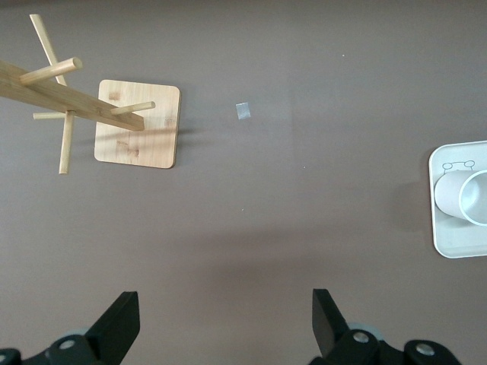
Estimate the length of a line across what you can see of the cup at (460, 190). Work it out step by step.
Real size ~ 8.2 cm
Endpoints: (460, 171), (460, 217)
Apparent size = 217 - 171 = 46 px
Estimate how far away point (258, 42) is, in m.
0.561
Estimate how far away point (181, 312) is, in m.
0.609
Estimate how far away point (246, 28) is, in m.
0.560
